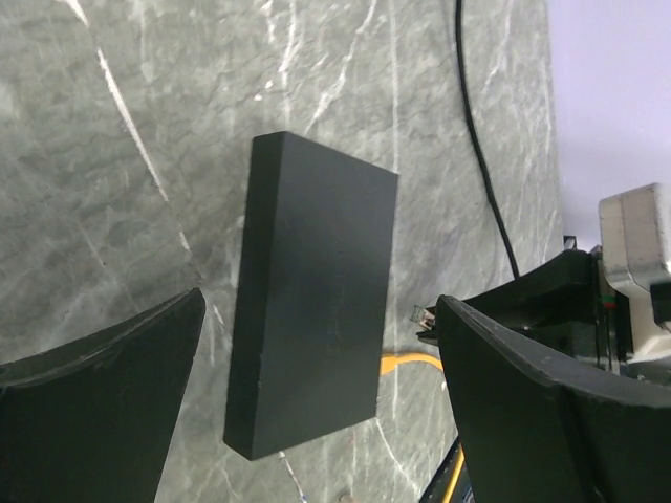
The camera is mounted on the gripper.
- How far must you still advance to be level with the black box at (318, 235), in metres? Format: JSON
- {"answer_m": 0.063}
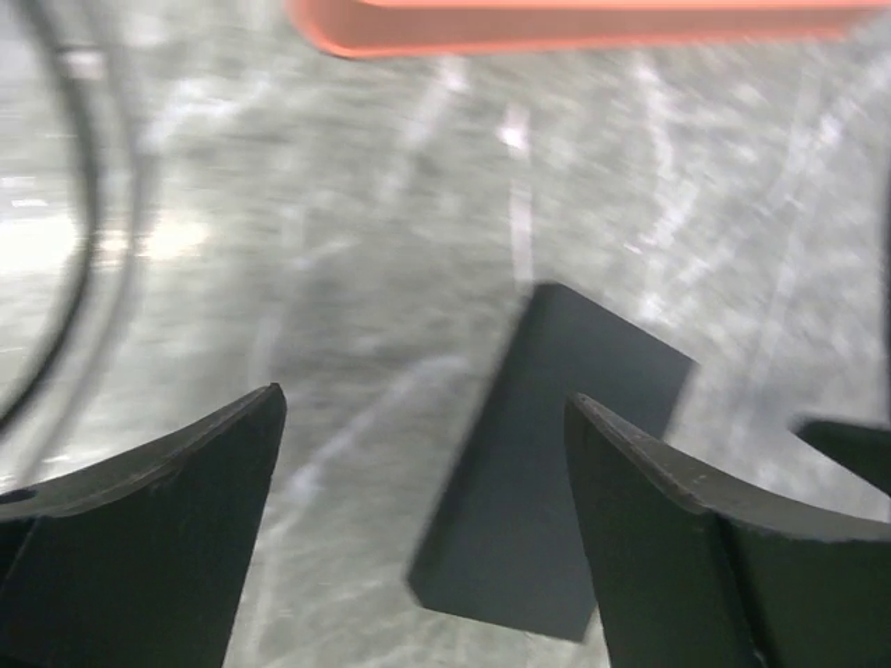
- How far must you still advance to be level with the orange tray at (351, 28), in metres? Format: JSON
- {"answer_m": 0.146}
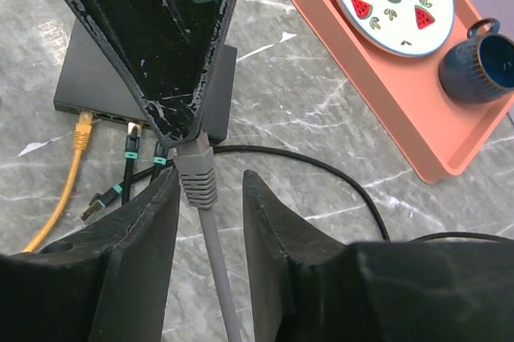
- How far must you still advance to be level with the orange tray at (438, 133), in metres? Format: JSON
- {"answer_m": 0.226}
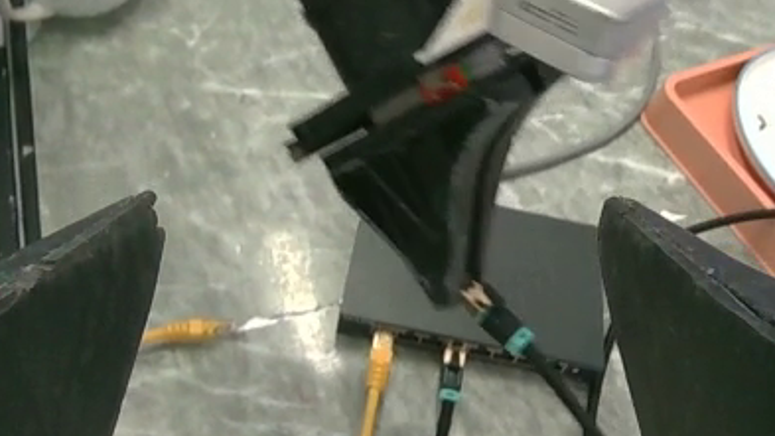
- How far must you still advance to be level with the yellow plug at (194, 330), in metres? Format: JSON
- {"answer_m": 0.108}
